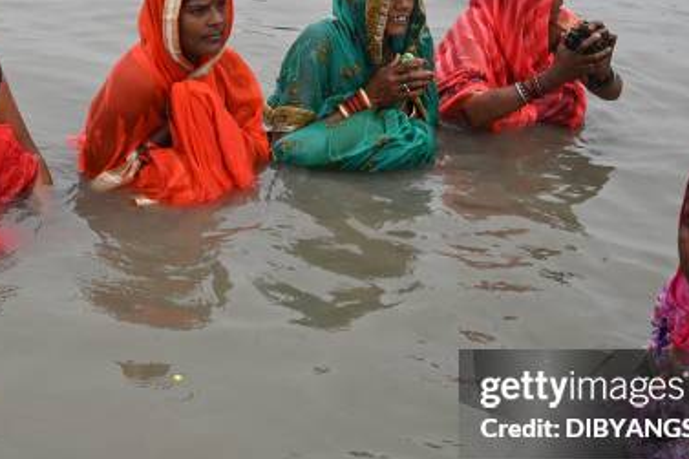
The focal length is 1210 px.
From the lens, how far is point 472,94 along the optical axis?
6018mm

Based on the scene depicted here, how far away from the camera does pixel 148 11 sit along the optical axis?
5.13 metres

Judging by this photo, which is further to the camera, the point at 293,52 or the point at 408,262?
the point at 293,52

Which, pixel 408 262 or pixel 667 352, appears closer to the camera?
pixel 667 352

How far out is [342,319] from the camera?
412cm

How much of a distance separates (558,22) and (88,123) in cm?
245

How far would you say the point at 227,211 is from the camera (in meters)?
5.03

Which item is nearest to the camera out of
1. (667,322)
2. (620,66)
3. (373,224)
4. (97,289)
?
(667,322)

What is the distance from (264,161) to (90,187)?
826mm

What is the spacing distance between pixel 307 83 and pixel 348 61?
21 centimetres

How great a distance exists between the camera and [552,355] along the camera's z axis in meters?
3.95

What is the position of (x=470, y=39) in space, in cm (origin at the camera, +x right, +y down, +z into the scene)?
(64, -96, 617)

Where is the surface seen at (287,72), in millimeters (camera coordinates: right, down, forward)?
(-262, -726, 5636)

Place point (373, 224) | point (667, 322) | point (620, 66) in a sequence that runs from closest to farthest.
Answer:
1. point (667, 322)
2. point (373, 224)
3. point (620, 66)

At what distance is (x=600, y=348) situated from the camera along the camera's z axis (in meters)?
4.00

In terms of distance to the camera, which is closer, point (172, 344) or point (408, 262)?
point (172, 344)

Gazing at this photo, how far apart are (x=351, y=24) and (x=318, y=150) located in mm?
617

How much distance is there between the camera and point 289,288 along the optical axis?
14.3 feet

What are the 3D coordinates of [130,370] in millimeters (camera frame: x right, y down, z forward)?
(-653, 430, 3688)

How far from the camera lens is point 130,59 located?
5.15 meters

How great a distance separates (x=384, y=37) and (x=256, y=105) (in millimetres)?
671

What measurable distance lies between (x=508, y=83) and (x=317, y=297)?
7.81 ft

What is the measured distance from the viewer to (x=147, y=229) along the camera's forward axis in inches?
189
